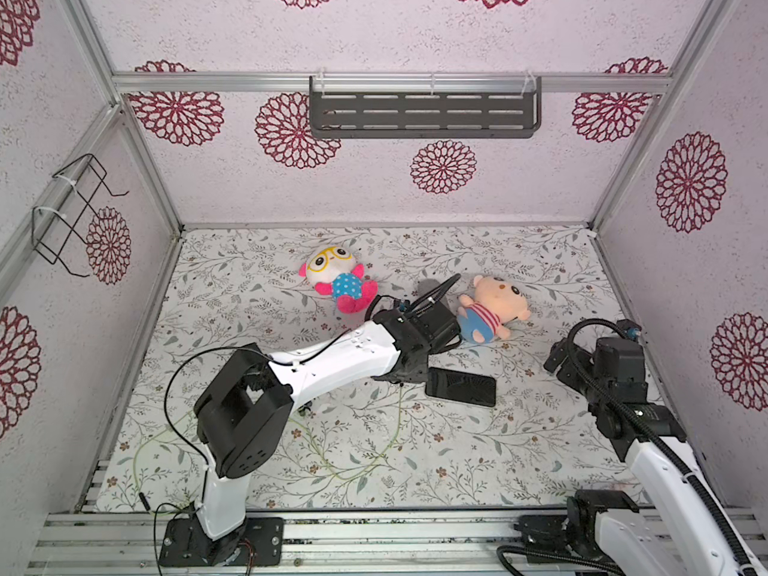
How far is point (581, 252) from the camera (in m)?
1.177
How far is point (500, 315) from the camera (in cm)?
97.2
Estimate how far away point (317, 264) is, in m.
1.053
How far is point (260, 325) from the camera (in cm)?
103.6
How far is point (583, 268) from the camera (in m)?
1.143
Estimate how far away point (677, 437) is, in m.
0.552
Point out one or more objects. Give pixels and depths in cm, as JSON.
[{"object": "aluminium base rail", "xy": [353, 545], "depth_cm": 76.6}]
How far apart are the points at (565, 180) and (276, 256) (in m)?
0.788
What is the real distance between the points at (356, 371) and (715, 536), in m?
0.410
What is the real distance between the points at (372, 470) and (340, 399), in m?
0.151
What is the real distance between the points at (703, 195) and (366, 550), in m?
0.937
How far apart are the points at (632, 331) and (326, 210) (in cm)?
80.4
